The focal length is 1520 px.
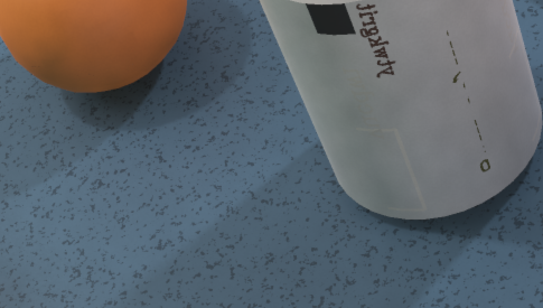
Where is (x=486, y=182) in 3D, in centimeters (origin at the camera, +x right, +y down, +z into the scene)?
(7.4, 1.0, 52.2)

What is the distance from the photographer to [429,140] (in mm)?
501

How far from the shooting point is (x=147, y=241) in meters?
0.574

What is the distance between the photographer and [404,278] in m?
0.524

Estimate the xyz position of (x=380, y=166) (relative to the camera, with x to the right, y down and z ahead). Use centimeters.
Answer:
(3.7, 0.4, 51.4)

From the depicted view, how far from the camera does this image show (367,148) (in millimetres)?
509

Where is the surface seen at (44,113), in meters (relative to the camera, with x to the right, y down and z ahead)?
(-0.095, -0.017, 0.640)

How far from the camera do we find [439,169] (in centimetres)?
51.1

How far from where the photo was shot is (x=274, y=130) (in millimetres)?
591

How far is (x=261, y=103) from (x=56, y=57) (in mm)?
82

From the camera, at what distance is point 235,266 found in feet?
1.812

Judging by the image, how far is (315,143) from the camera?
58.0 centimetres

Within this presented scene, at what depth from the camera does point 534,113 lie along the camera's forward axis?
0.531 meters
